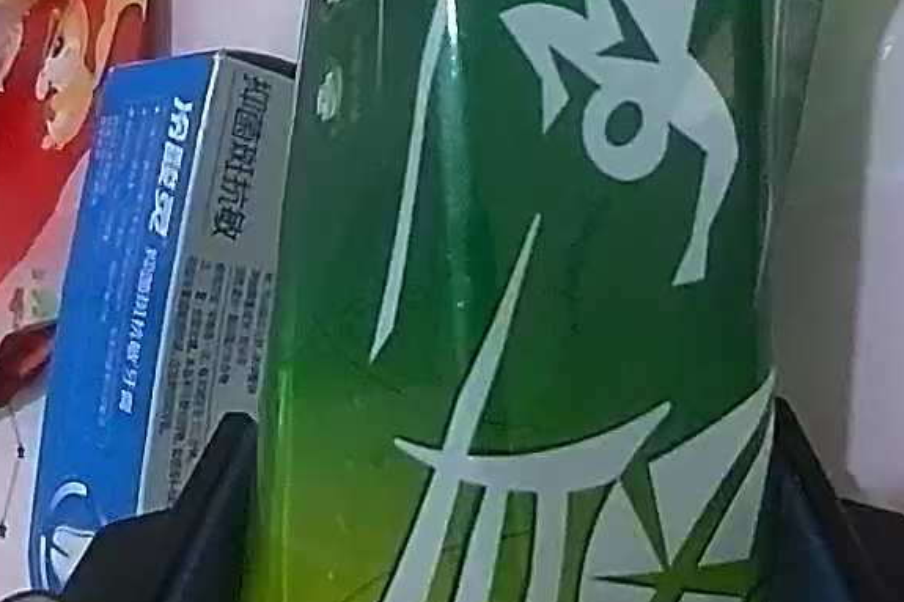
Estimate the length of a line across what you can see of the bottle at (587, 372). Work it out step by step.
Physical size: about 5.2 cm
Edges: (274, 333), (770, 395)
Apparent size = sqrt((770 - 274)^2 + (395 - 333)^2) = 500 px
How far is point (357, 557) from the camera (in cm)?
8.9
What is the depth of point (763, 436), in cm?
9.7
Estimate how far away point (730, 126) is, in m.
0.10
